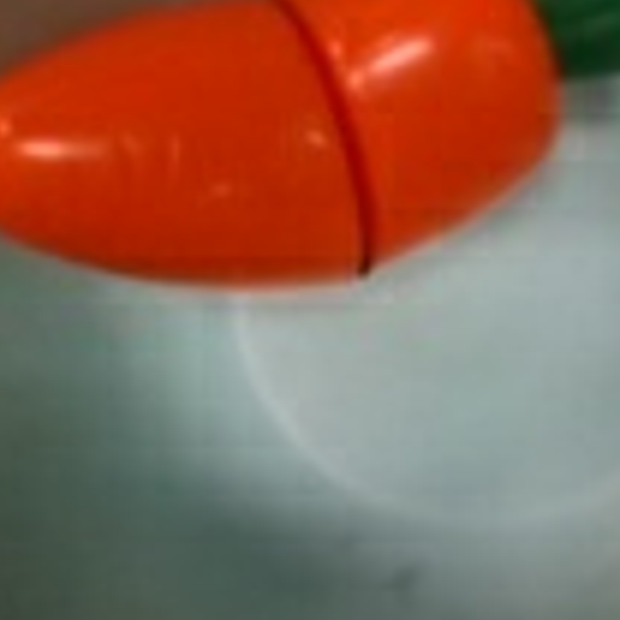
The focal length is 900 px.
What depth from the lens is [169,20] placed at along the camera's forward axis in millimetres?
99

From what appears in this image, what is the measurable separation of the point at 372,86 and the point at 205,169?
0.02 metres

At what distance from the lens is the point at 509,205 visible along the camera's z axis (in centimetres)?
13.1

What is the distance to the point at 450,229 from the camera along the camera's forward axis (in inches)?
4.26

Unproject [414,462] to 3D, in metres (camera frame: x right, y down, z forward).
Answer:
(0.016, 0.024, 0.140)

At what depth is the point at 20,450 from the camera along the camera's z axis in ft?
0.38

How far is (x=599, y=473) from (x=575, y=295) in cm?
2.8

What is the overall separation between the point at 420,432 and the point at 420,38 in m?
0.06

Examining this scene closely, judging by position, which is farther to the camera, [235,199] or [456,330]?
[456,330]

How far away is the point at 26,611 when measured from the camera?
0.371 ft

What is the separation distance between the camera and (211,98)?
95 mm

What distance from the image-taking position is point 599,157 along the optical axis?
12.7 cm

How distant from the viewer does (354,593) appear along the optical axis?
13.6cm

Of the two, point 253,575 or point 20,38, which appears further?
point 253,575

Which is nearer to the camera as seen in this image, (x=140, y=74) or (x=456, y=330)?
(x=140, y=74)

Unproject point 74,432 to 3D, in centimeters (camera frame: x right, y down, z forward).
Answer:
(-3.2, 1.7, 12.3)

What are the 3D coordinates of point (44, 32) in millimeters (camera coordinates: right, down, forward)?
(-27, -29, 99)

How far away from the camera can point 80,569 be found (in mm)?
120

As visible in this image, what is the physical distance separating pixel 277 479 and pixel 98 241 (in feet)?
0.19

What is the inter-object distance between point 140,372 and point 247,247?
41mm

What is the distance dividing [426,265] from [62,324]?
0.05 meters
